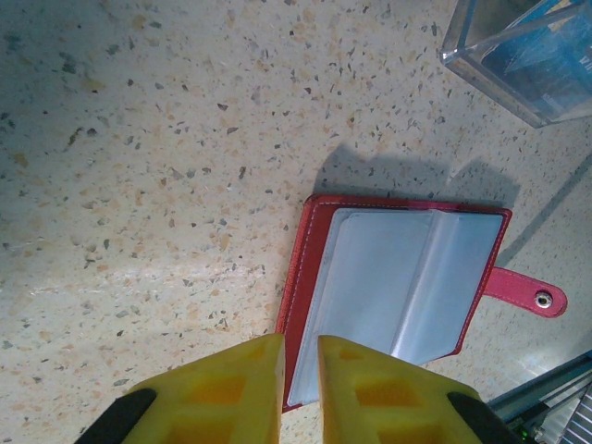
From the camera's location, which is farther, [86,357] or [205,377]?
[86,357]

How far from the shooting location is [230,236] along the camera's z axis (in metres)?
0.125

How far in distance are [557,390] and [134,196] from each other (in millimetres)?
619

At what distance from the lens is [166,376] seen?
6.8 cm

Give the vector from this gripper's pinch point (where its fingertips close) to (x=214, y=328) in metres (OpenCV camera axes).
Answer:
(-0.032, 0.006, 0.042)

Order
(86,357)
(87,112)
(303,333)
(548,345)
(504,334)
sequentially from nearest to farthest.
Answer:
1. (87,112)
2. (86,357)
3. (303,333)
4. (504,334)
5. (548,345)

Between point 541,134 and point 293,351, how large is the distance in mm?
198

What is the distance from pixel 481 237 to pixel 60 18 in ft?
0.682

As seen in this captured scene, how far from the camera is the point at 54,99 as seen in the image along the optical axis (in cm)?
8.5

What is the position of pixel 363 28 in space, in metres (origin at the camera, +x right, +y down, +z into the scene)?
(0.024, -0.067, 0.125)

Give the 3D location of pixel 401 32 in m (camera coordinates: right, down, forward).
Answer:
(0.040, -0.071, 0.134)

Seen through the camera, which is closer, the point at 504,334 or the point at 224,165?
the point at 224,165

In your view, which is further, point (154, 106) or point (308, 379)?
point (308, 379)

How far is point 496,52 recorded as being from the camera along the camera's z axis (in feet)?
0.478

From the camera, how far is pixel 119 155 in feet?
0.320

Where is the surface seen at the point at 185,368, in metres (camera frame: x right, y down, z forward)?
(-0.022, 0.029, 0.071)

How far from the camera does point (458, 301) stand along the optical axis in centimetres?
21.4

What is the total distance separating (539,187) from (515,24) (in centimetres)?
14.3

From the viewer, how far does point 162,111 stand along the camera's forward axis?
9.9 cm

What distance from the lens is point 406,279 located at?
0.177 metres

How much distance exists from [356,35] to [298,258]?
8.2cm

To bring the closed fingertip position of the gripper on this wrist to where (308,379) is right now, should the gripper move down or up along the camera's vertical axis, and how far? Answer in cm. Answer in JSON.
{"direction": "down", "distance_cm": 3.8}

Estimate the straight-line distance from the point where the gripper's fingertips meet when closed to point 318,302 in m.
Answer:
0.057

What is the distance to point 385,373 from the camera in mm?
69

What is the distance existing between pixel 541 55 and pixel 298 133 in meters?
0.114

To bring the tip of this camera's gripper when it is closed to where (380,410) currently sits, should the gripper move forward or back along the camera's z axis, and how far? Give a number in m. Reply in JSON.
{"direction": "back", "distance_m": 0.036}

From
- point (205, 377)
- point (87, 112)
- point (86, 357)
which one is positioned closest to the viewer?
point (205, 377)
